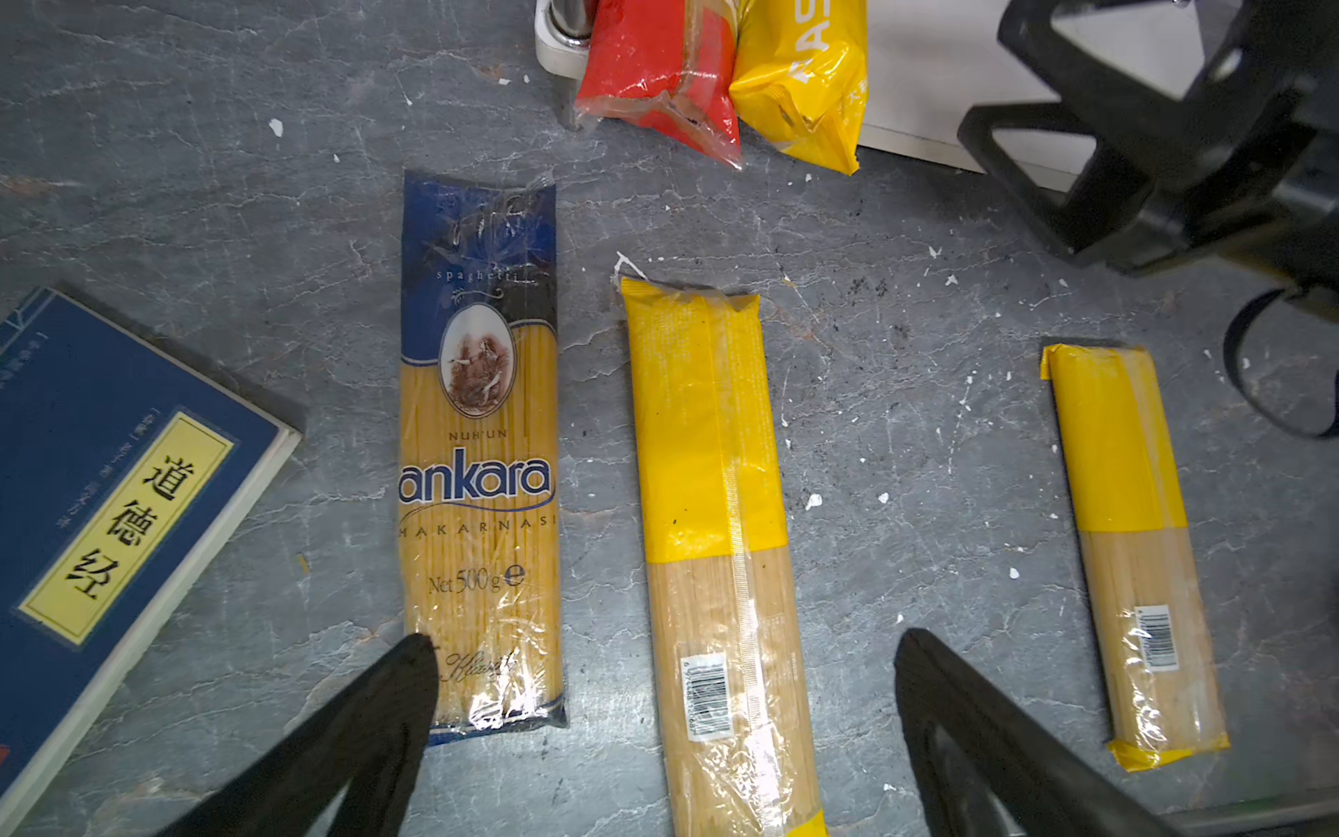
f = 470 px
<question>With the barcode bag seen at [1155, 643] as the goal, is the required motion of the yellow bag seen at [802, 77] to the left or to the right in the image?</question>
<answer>right</answer>
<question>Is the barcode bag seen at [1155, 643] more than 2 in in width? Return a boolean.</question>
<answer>True</answer>
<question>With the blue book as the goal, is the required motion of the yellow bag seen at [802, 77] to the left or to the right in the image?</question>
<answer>left</answer>
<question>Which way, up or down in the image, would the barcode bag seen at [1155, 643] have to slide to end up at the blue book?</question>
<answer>up</answer>
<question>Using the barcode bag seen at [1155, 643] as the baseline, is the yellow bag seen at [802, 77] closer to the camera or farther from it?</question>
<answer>closer</answer>
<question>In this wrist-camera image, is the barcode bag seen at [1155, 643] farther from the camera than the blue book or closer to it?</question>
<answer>farther</answer>
